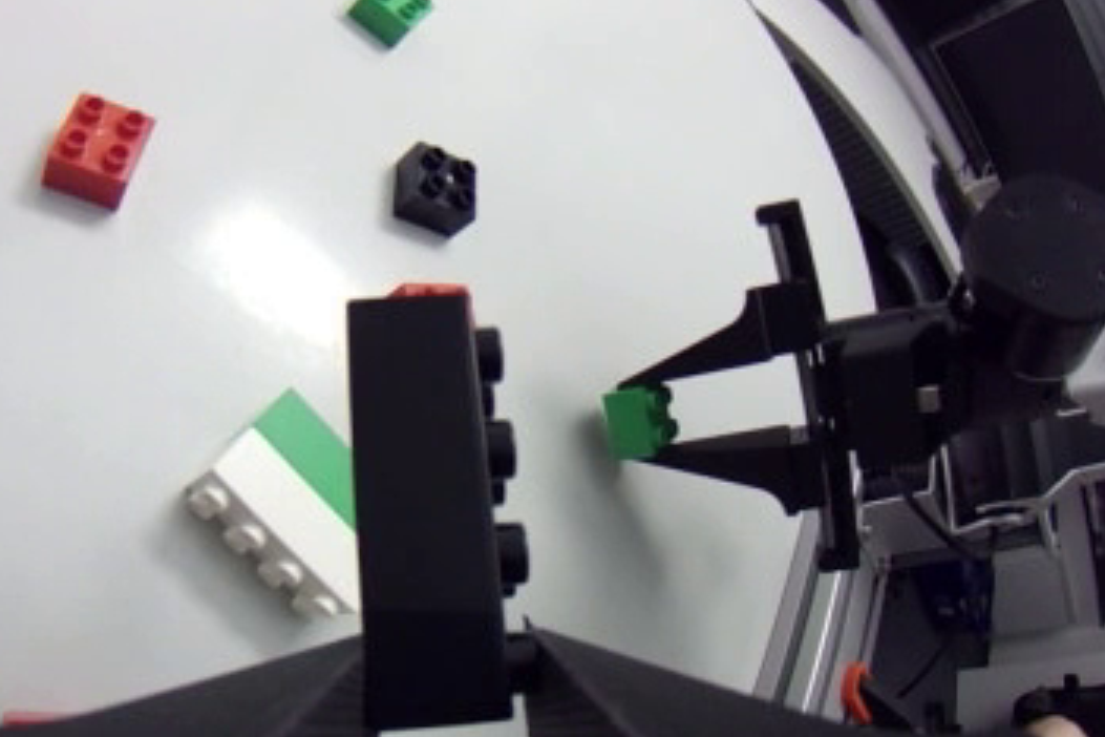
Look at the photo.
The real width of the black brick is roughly 2.3 cm.
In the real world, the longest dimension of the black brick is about 7.1 cm.
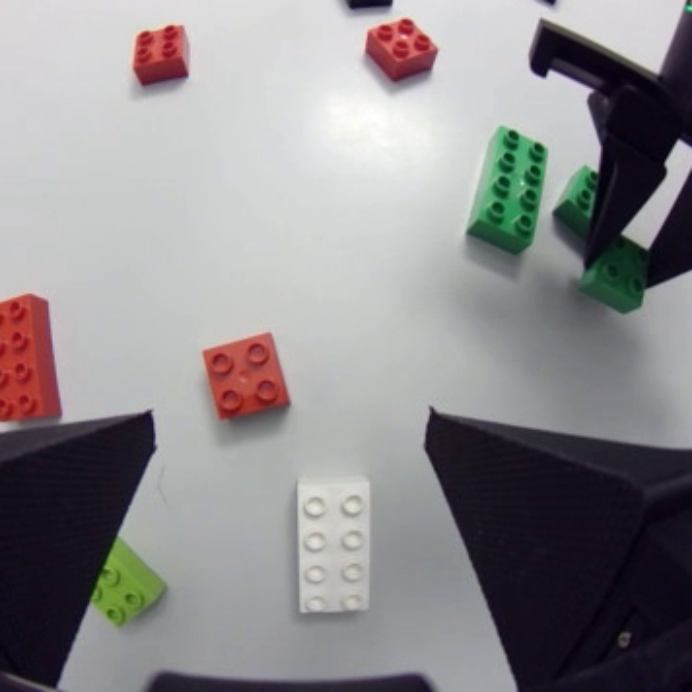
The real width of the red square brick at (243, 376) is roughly 3.1 cm.
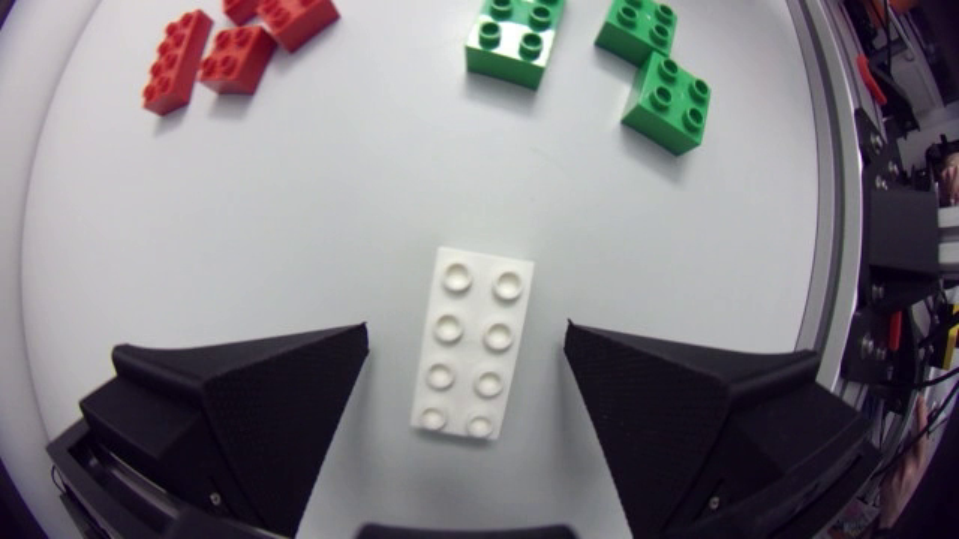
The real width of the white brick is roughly 3.1 cm.
